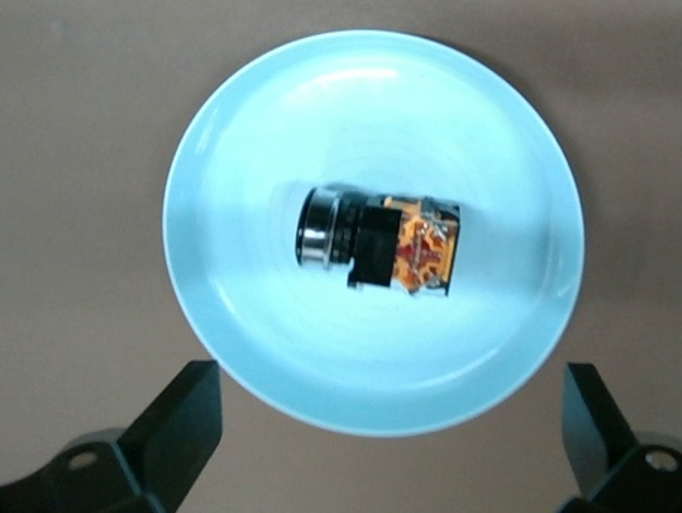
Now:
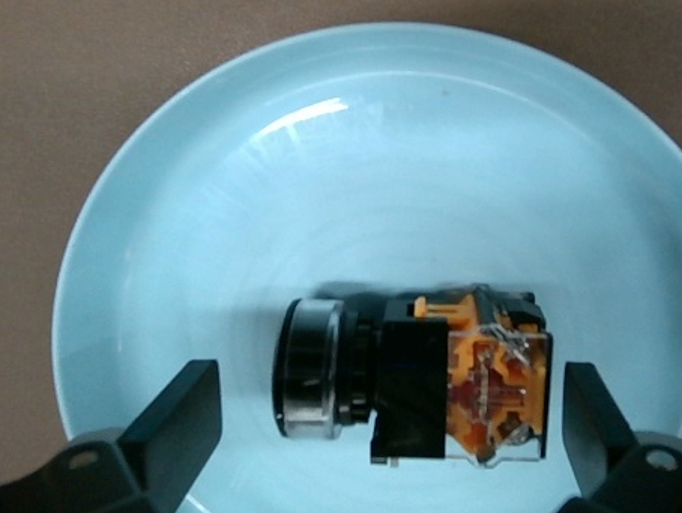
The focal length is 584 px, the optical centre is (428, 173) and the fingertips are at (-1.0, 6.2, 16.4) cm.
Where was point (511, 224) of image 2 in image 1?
[451, 162]
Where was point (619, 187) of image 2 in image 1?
[517, 147]
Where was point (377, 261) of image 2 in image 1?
[367, 172]
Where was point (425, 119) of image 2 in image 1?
[408, 89]
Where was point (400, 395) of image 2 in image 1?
[369, 249]
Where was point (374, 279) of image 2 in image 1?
[364, 183]
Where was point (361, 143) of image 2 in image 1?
[366, 99]
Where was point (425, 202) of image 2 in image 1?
[401, 140]
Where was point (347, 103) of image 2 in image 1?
[361, 73]
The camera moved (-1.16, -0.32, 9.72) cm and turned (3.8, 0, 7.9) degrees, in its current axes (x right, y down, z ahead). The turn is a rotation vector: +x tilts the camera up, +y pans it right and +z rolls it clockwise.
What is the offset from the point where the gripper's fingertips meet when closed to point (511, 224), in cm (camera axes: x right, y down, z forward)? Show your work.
In image 1: (451, 162)
Lens distortion: small
With the camera's turn undone = (451, 162) rotated by (-3.8, 0, -7.9) degrees = (452, 198)
Parallax in x = 452 - 511 = -59 px
Pixels from centre = 452 - 428 = 24 px
Depth = (focal length * move right - pixels from centre * move ahead) / parallax = (584 * (-1.16) - 24 * 9.72) / (-59) = (-677.44 - 233.28) / (-59) = -910.72 / (-59) = 15.4 cm
Right of the camera = (x - centre x) * depth / focal length = (511 - 428) * 15.4 / 584 = 2.2 cm
Down from the camera = (y - centre y) * depth / focal length = (224 - 173) * 15.4 / 584 = 1.3 cm
Offset = (right, down, depth) - fingertips = (2.2, 1.3, 15.4) - (-1.0, 6.2, 16.4) = (3.2, -4.9, -1.0) cm
Would the fingertips close on that exact spot? no
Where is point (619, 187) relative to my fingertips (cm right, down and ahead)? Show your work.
In image 1: (517, 147)
Lens distortion: small
With the camera's turn undone = (517, 147) rotated by (-3.8, 0, -7.9) degrees = (515, 174)
Parallax in x = 515 - 619 = -104 px
Pixels from centre = 515 - 428 = 87 px
Depth = (focal length * move right - pixels from centre * move ahead) / parallax = (584 * (-1.16) - 87 * 9.72) / (-104) = (-677.44 - 845.64) / (-104) = -1523.08 / (-104) = 14.6 cm
Right of the camera = (x - centre x) * depth / focal length = (619 - 428) * 14.6 / 584 = 4.8 cm
Down from the camera = (y - centre y) * depth / focal length = (187 - 173) * 14.6 / 584 = 0.4 cm
Offset = (right, down, depth) - fingertips = (4.8, 0.4, 14.6) - (-1.0, 6.2, 16.4) = (5.8, -5.8, -1.8) cm
Would the fingertips close on that exact spot? no
